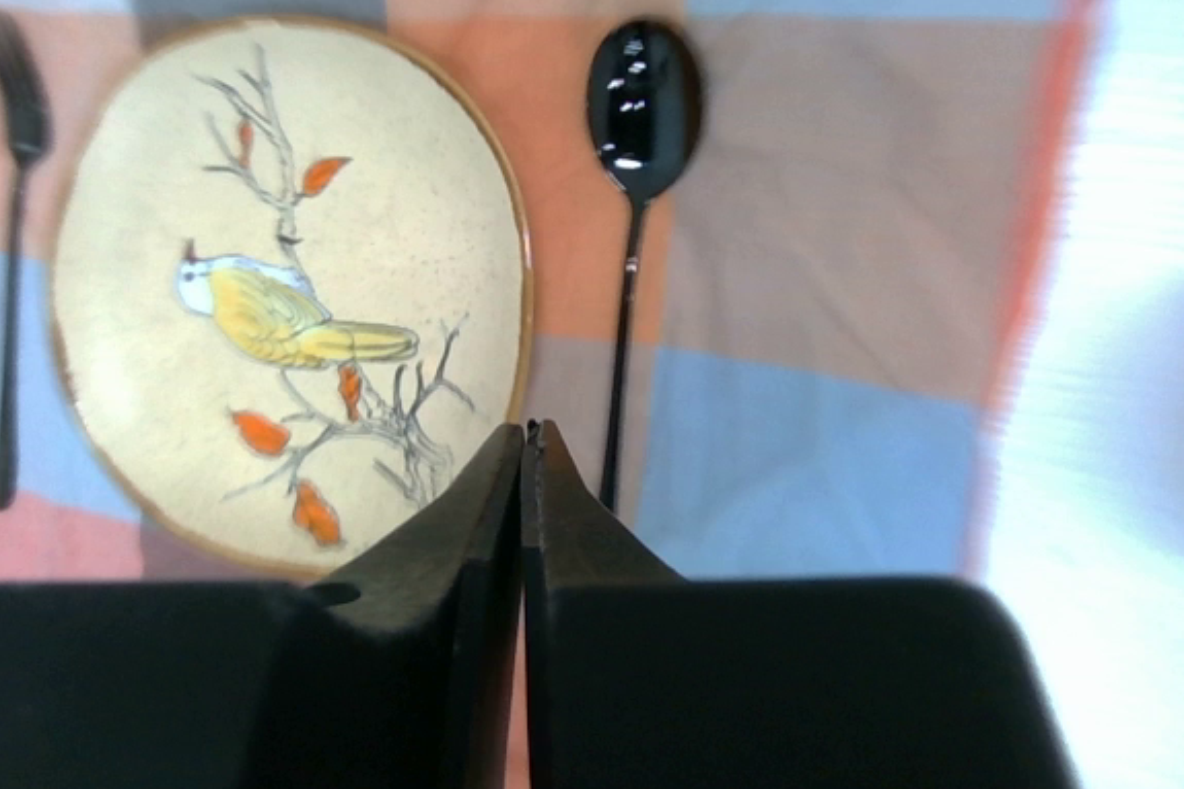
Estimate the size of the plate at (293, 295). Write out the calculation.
Real size ≈ 20.1 cm
Edges: (291, 19), (291, 571)
Size in the image = 571 − 19 = 552 px
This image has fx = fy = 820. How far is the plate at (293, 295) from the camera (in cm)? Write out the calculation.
Distance = focal length × real size / size in the image = 820 × 20.1 / 552 = 29.9 cm
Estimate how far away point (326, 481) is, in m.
0.305
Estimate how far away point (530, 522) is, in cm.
9.5
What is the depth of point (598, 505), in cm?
9.9
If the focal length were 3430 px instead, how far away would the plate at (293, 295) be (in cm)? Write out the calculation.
Distance = focal length × real size / size in the image = 3430 × 20.1 / 552 = 124.9 cm
